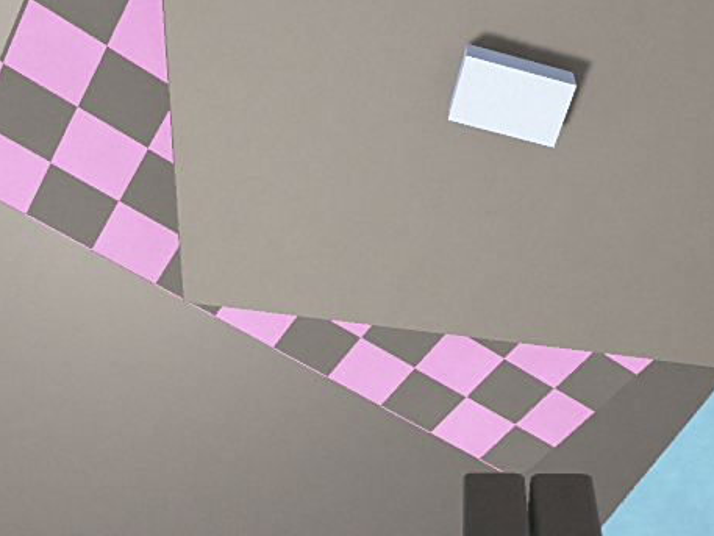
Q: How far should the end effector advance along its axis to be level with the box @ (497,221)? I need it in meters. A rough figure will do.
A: 0.17 meters
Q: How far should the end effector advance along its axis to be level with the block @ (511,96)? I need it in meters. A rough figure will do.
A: 0.16 meters
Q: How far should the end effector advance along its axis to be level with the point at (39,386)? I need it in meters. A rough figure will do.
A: 0.22 meters
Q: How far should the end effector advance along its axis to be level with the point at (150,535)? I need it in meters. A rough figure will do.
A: 0.22 meters
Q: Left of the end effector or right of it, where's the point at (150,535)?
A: Left
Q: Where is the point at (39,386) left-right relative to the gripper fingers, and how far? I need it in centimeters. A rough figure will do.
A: 21 centimeters left
